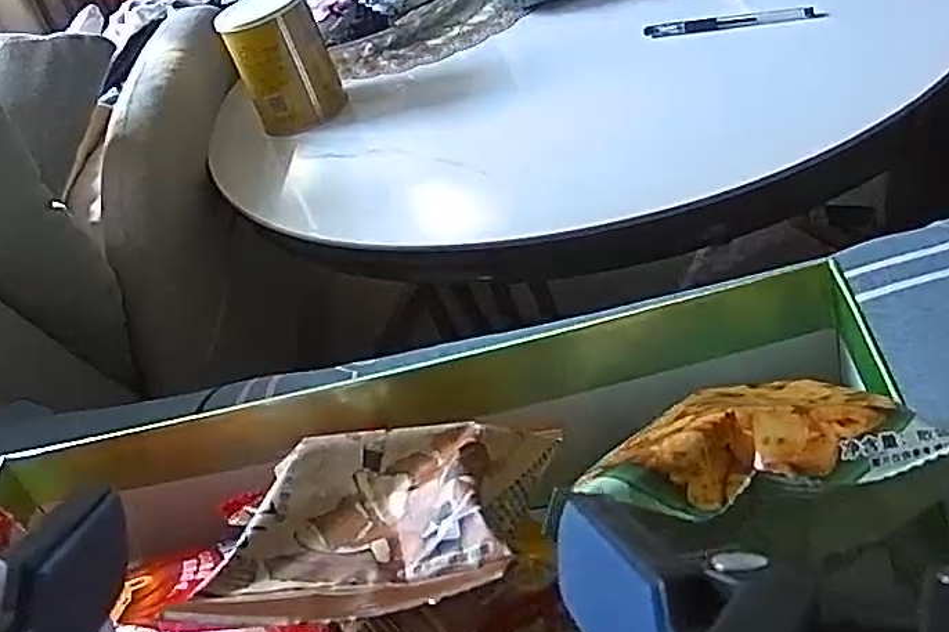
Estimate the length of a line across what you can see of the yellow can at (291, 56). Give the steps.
Real span: about 7.9 cm
Edges: (240, 79), (325, 43)
Span in the image = sqrt((325 - 240)^2 + (79 - 43)^2) = 92 px
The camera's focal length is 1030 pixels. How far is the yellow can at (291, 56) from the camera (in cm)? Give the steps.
Distance = focal length * real span / span in the image = 1030 * 7.9 / 92 = 88.4 cm
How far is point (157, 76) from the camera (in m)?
0.874
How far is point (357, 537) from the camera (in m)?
0.213
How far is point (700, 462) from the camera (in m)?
0.190
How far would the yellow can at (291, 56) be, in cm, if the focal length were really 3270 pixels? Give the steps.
Distance = focal length * real span / span in the image = 3270 * 7.9 / 92 = 280.8 cm
